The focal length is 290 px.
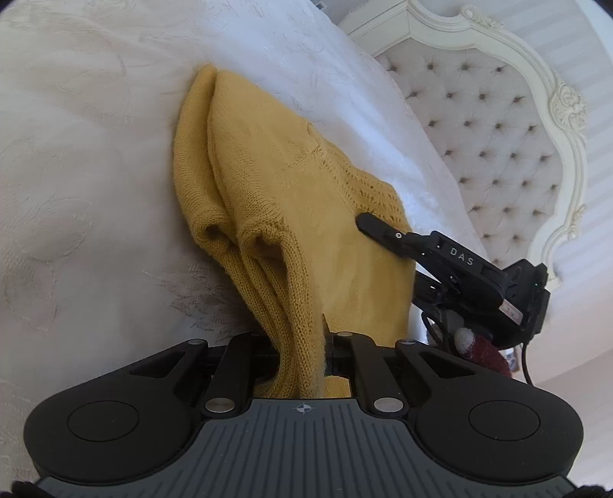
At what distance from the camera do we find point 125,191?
3.97 inches

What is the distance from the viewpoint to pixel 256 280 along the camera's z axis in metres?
0.110

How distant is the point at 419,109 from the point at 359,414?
1.426 meters

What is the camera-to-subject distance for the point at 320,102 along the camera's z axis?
31.2 centimetres

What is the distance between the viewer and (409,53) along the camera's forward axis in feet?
3.412

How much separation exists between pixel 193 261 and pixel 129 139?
67 millimetres

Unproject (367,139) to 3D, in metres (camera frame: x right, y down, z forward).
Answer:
(0.099, -0.177, 0.400)

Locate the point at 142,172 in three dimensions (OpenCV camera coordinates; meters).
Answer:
(-0.072, -0.038, 0.110)

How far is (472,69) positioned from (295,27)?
110.6cm

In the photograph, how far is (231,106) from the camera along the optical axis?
151 mm

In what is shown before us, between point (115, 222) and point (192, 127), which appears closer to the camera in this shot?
point (115, 222)

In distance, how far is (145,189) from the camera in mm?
109

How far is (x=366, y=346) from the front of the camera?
0.093 metres

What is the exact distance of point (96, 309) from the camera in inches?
3.05

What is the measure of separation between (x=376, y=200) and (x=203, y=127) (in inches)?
7.01

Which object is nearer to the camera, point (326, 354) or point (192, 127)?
point (326, 354)

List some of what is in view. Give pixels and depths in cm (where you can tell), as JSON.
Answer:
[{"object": "white embroidered bedspread", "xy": [77, 161], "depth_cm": 8.3}, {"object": "yellow knit sweater", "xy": [276, 199]}]

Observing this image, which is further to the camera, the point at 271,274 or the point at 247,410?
the point at 271,274
